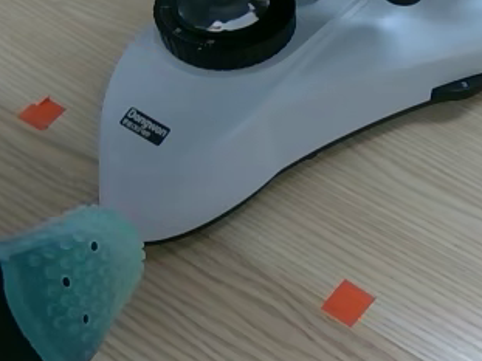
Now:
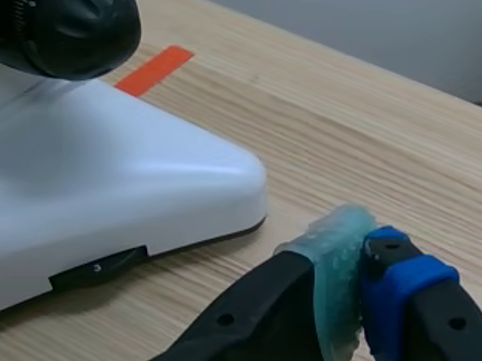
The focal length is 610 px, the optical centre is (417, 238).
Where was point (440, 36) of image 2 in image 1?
out of view
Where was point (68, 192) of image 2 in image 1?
[456, 21]
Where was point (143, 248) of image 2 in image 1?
out of view
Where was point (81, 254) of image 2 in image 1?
[455, 73]
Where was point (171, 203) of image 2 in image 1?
out of view
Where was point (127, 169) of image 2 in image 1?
out of view
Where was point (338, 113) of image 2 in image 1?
out of view
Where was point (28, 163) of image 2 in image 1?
out of view
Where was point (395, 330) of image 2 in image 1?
on the gripper
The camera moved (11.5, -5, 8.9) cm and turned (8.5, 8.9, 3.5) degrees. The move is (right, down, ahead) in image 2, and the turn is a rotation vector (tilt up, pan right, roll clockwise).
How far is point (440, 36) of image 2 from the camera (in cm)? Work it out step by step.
Same point in image 1: out of view, so can't triangulate
Depth ≈ 134.4 cm
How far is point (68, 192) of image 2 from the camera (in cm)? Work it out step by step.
Same point in image 1: (456, 21)
Lens distortion: small
With the camera's turn undone = (456, 21) rotated by (-8.5, -8.9, -3.5) degrees = (351, 119)
Disparity in x = 351 - 68 = 283 px
Pixels from centre = 351 - 417 = -66 px
Depth = (focal length * move right - pixels from centre * move ahead) / disparity = (610 * 11.5 - (-66) * 8.9) / 283 = (7015 - (-587.4)) / 283 = 7602.4 / 283 = 26.9 cm
